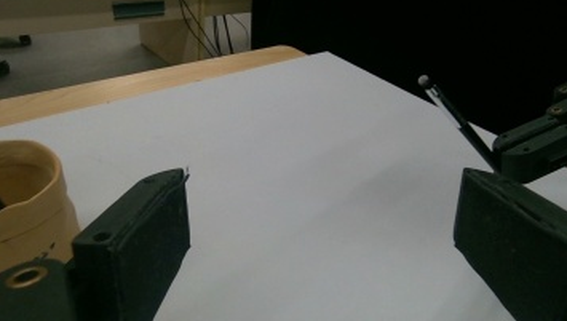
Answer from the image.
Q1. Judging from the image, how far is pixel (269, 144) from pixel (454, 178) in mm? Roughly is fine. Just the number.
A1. 212

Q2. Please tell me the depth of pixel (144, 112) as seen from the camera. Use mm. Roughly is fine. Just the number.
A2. 399

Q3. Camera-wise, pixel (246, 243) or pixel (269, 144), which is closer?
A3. pixel (246, 243)

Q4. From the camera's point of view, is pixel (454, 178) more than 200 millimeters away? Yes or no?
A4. Yes

